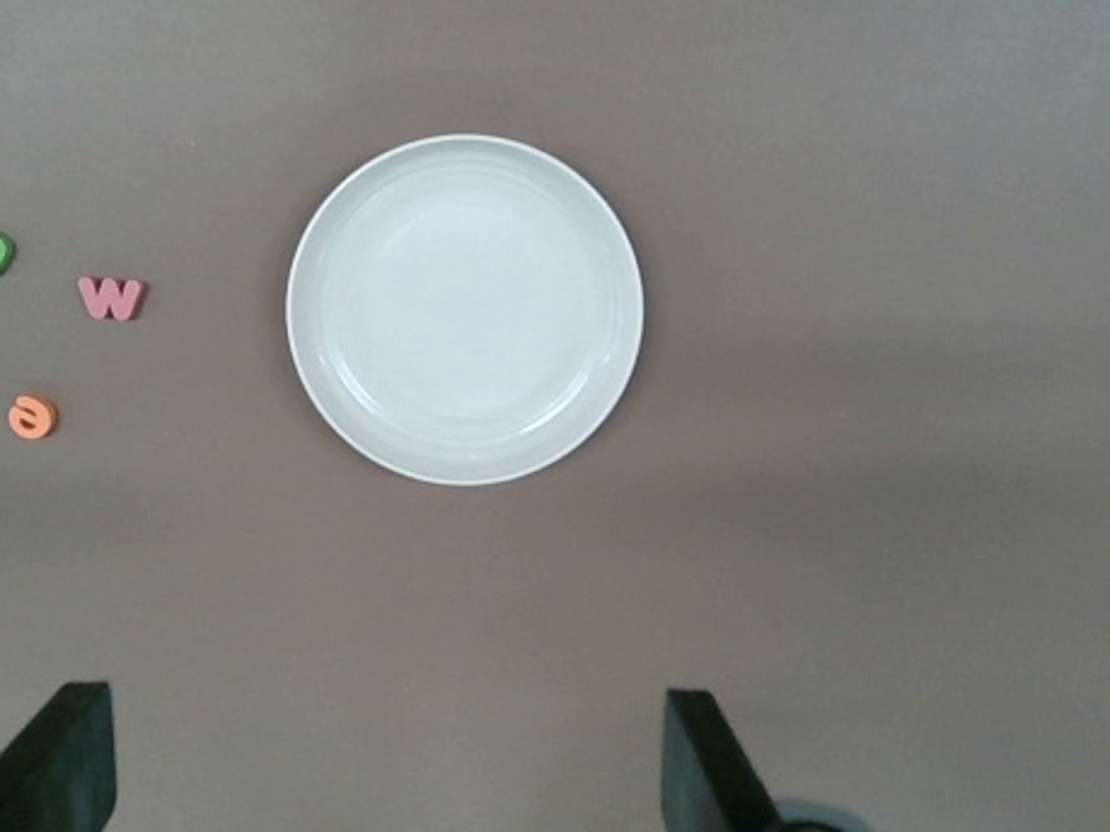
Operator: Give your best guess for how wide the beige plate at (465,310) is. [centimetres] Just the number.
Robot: 20
